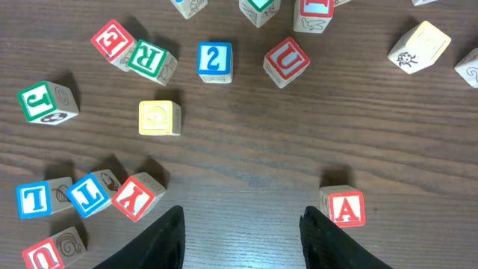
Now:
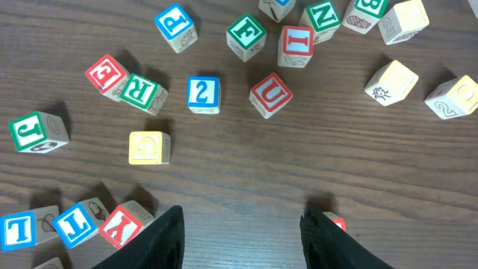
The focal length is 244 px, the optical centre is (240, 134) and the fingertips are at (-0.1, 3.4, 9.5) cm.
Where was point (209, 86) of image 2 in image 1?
[220, 52]
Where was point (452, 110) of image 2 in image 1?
out of view
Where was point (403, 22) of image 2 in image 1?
out of view
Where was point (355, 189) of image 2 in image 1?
[374, 162]
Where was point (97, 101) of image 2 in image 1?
[105, 71]
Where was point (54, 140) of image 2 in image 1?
[64, 111]
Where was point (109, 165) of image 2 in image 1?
[120, 137]
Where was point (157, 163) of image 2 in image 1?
[167, 133]
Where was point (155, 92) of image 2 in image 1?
[164, 59]
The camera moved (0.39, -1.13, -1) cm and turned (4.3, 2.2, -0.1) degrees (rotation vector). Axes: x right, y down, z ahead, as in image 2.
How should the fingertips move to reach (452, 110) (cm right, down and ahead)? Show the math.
In image 1: out of view, so can't triangulate
Depth by eye ≈ 24.4 cm
Right of the camera ≈ 21.5 cm
Down from the camera ≈ -2.4 cm
Offset = (right, down, depth) − fingertips = (21.5, -2.4, 24.4) − (-0.1, 3.4, 9.5) = (21.6, -5.8, 14.9) cm
Between the fingers? no
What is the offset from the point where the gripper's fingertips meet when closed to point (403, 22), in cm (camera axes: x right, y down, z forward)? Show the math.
In image 1: out of view, so can't triangulate
Depth by eye ≈ 24.2 cm
Right of the camera ≈ 16.4 cm
Down from the camera ≈ -11.4 cm
Offset = (right, down, depth) − fingertips = (16.4, -11.4, 24.2) − (-0.1, 3.4, 9.5) = (16.5, -14.8, 14.7) cm
Between the fingers? no
